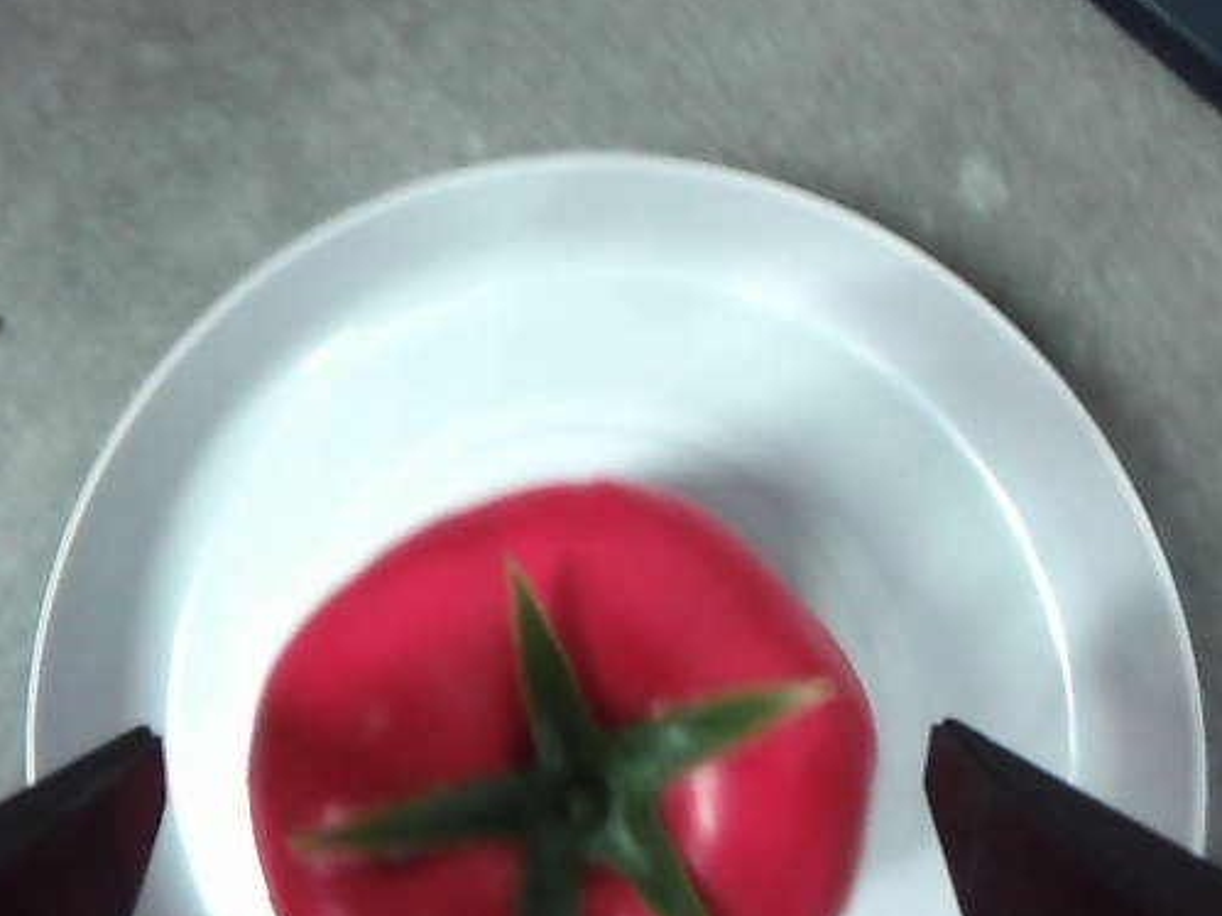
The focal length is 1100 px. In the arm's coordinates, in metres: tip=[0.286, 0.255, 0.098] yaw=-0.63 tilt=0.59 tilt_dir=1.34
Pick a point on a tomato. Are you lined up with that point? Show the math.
Tomato: pixel (564, 878)
Spot straight below the gripper: (560, 757)
Offset right in the picture ~ 0.000 m
Offset up in the picture ~ -0.014 m
Picture right, in the arm's axes = (cos(yaw), sin(yaw)) = (cos(-0.63), sin(-0.63)) = (0.808, -0.589)
Picture up, in the arm's axes = (-sin(yaw), cos(yaw)) = (0.589, 0.808)
Move = offset right * picture right + offset up * picture up = 0.000 * (0.808, -0.589) + (-0.014) * (0.589, 0.808) = (-0.008, -0.011) m
Target = tip + move = (0.286, 0.255) + (-0.008, -0.011) = (0.278, 0.244) m
Length of the move = sqrt((-0.008)**2 + (-0.011)**2) = 0.014 m
Lined up (within 0.02 m)? 0.014 < 0.02, so yes
